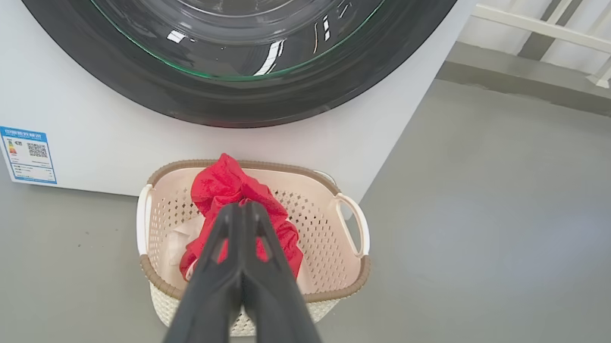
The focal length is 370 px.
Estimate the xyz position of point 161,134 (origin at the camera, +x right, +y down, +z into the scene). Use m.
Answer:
(-0.203, -0.052, 0.499)

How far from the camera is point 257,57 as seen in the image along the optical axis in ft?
1.386

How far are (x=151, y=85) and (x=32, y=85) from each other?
170mm

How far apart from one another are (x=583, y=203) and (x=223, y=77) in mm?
962

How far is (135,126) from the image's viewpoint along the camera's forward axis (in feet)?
1.586

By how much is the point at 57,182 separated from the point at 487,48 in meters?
1.607

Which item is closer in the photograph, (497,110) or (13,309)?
(13,309)

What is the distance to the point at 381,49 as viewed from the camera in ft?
1.366

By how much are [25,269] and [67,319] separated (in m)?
0.100

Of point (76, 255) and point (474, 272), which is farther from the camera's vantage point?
point (474, 272)

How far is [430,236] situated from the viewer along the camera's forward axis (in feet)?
2.433

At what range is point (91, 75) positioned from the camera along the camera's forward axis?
0.420 meters

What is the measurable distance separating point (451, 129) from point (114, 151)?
904 millimetres

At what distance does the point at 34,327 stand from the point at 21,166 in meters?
0.244

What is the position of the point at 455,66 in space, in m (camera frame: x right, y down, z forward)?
(0.513, -0.366, 1.356)

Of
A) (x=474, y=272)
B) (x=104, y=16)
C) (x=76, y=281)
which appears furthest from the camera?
(x=474, y=272)

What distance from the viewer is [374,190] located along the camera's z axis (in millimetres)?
795

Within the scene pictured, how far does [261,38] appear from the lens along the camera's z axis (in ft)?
1.428

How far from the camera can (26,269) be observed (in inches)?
17.79

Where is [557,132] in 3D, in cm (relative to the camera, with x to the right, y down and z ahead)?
(78.3, -12.6, 127.5)

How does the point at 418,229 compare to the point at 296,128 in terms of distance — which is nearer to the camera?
the point at 296,128

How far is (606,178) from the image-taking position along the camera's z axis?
112.4cm

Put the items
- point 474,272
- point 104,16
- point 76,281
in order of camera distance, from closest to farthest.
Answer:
1. point 104,16
2. point 76,281
3. point 474,272
